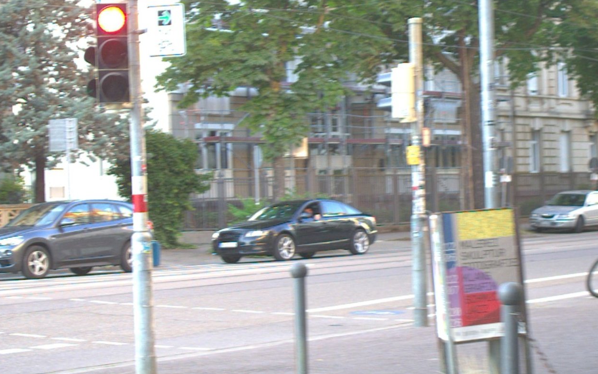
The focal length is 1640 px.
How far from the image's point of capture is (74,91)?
43.1m

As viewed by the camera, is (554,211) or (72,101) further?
(554,211)

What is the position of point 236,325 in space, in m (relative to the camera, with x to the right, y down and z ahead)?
(-0.77, 1.69, 19.99)

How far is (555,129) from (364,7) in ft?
101

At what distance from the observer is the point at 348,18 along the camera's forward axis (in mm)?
46664

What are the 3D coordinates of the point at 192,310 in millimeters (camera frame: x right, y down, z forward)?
(-1468, 1677, 22350)

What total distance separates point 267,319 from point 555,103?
58051 mm

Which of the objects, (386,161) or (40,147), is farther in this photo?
(386,161)

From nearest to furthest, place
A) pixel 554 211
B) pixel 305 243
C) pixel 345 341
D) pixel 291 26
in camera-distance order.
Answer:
pixel 345 341, pixel 305 243, pixel 291 26, pixel 554 211

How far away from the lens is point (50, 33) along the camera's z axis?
41.5 meters

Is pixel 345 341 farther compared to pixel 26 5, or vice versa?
pixel 26 5

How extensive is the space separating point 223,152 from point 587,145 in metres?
28.0

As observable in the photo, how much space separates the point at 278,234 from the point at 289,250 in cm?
47

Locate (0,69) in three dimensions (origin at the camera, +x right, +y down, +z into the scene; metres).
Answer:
(-7.61, -2.98, 41.60)

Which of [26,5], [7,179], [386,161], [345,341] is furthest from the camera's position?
[386,161]

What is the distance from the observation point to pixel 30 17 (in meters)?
41.8

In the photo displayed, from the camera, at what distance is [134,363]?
1561 centimetres

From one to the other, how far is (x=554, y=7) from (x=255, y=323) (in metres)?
36.7

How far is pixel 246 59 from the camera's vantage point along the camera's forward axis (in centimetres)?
4419

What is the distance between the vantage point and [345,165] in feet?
212

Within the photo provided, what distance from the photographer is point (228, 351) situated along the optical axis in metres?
16.7

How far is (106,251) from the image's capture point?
33.3 m

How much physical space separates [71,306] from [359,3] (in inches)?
1007
